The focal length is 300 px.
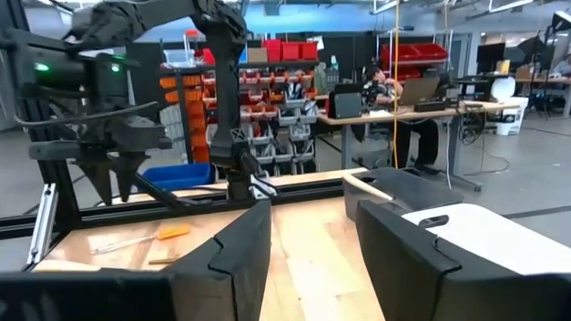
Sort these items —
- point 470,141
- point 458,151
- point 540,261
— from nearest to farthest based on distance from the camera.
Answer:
1. point 540,261
2. point 458,151
3. point 470,141

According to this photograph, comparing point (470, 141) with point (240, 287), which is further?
point (470, 141)

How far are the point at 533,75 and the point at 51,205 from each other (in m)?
6.493

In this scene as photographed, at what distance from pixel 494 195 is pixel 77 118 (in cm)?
306.1

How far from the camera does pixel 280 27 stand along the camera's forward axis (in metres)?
4.692

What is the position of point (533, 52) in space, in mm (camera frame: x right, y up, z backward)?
(4106, 1798, -4866)

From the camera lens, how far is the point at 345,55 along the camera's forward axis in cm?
473.0

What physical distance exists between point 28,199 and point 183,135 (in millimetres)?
1609

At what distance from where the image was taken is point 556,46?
473.2 cm

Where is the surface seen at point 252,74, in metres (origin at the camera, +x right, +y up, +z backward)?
(-0.249, 0.655, -2.240)

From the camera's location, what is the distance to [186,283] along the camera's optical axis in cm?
3.7

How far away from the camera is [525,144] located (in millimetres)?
4043

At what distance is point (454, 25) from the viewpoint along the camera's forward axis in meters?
4.893

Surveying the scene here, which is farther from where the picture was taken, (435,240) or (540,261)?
(540,261)

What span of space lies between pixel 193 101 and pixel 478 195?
2629 mm

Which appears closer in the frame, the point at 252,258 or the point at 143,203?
the point at 252,258

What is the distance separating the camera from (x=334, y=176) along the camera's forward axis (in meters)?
0.822

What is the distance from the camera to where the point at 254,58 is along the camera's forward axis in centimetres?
220.8

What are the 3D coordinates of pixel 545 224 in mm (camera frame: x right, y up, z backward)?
(1836, -451, -2066)

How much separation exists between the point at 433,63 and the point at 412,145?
2165 mm

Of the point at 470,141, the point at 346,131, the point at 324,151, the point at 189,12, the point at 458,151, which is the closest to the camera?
the point at 189,12

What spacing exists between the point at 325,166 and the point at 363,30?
295.1 centimetres

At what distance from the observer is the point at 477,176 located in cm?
298.7
